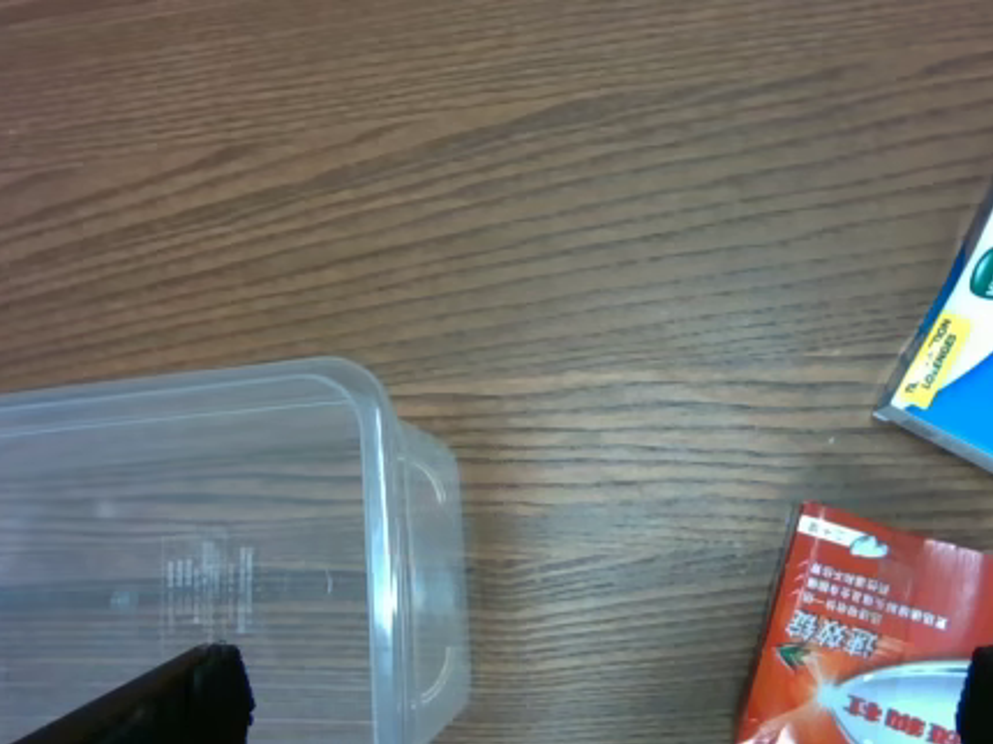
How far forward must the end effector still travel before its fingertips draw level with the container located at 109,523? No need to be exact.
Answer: 20 centimetres.
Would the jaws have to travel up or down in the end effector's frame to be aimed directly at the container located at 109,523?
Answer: Down.
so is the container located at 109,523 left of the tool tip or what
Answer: Yep.
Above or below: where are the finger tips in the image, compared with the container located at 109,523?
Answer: Below.
